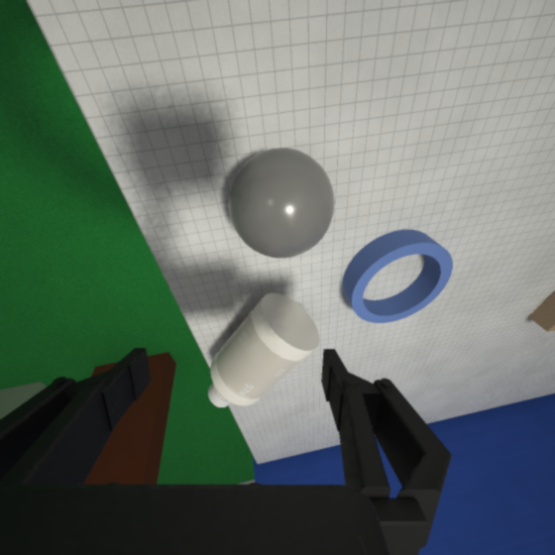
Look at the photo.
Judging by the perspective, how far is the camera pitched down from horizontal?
51 degrees
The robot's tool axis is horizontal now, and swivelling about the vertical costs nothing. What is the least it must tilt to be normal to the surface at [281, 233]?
81 degrees
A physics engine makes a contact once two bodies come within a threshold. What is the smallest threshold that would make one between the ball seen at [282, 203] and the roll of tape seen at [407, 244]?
6.9 cm
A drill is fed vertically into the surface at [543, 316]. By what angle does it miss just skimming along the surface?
0 degrees
